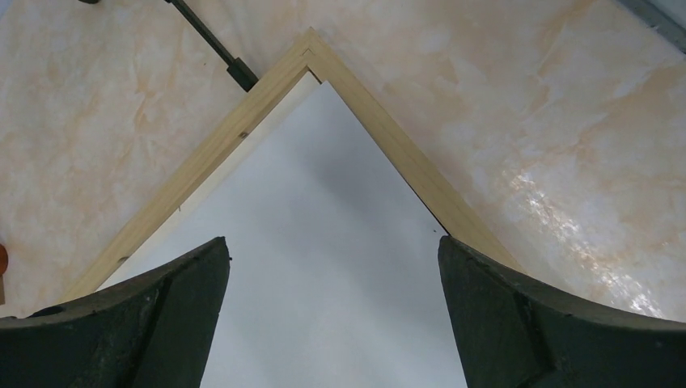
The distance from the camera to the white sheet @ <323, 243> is 21 centimeters.
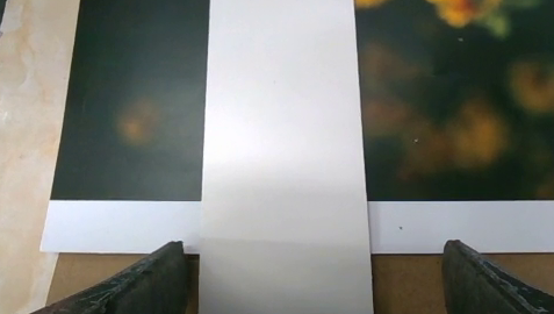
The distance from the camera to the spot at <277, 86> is 17 centimeters.
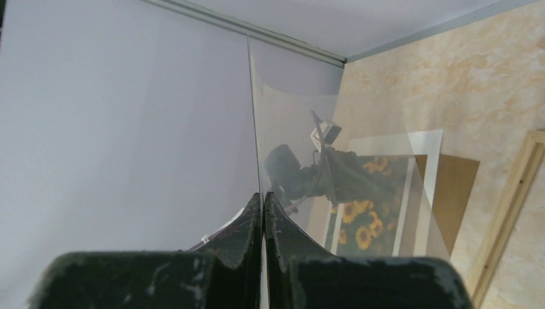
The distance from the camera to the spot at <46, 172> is 74 centimeters.
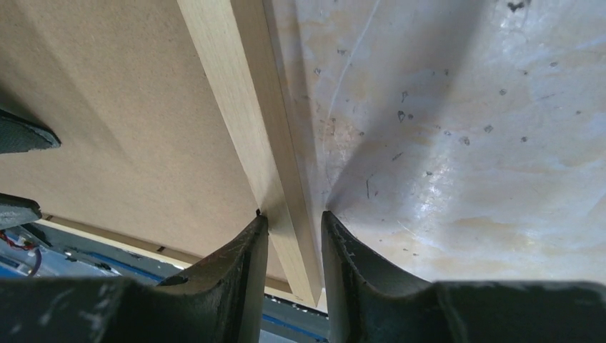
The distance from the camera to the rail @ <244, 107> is 10 centimeters.
